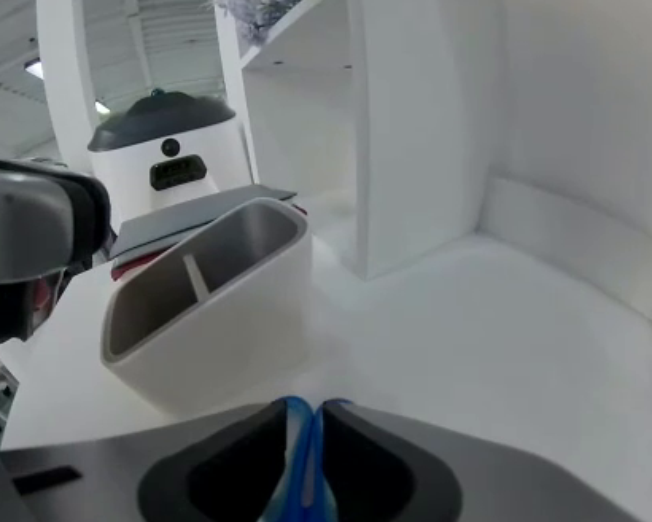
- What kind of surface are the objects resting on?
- They are resting on a smooth white desk or counter.
- Depth reading at the counter at pixel (x=508, y=341)?
- The camera is 157 millimetres from the counter at pixel (x=508, y=341).
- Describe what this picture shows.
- A wrist or gripper camera looks over a white surface holding a two-compartment white container, with a white device with a dark lid and a white shelf behind it.
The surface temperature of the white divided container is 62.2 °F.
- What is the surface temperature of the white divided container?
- Its surface temperature is 62.2 °F.
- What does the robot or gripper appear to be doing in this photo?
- Possibly reaching toward a desktop
- how far away is point (x=484, y=385) from the camera in this shot
- 128 millimetres.
